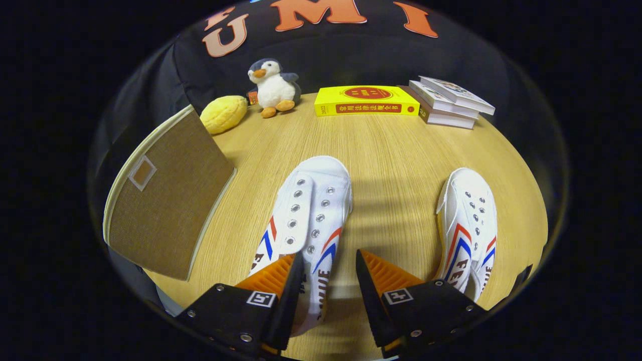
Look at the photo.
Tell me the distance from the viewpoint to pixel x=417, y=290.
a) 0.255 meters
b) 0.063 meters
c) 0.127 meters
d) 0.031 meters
b
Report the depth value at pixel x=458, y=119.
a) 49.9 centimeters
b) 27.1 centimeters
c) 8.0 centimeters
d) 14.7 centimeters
b
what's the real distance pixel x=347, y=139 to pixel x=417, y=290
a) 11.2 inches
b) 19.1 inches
a
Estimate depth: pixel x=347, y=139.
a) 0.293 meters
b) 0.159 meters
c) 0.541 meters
a
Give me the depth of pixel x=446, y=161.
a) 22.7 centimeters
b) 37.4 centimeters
a
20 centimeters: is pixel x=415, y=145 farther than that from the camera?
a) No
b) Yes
b
